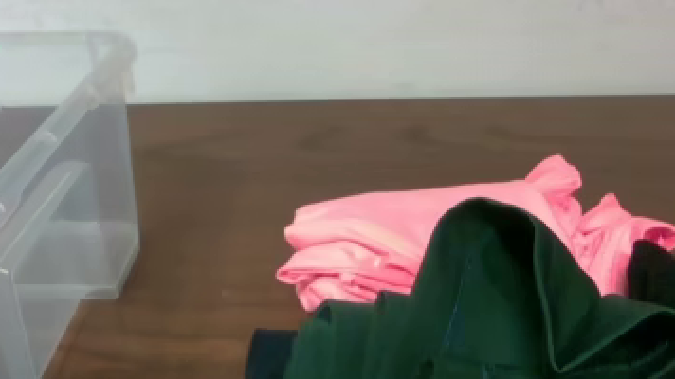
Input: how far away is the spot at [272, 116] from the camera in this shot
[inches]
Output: Approx. 22.7in
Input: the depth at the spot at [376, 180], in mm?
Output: Approx. 477mm
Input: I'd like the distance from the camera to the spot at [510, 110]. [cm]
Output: Approx. 58.6cm
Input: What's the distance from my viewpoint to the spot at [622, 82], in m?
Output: Approx. 0.610m
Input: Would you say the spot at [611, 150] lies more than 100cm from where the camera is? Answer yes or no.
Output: No
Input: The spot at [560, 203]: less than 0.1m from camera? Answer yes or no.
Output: No
